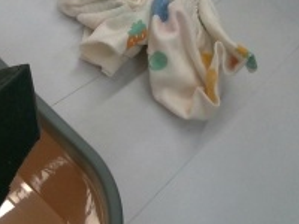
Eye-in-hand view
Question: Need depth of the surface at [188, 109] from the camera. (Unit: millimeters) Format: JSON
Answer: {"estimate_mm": 238}

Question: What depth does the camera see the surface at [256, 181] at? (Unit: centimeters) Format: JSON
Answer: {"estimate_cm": 23.8}

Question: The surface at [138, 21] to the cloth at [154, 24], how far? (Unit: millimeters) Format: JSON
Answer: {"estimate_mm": 16}

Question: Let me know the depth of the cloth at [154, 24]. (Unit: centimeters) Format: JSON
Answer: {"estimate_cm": 23.8}

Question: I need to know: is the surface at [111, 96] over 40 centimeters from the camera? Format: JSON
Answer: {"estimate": false}

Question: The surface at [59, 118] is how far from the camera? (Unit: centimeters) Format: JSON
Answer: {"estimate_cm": 12.5}

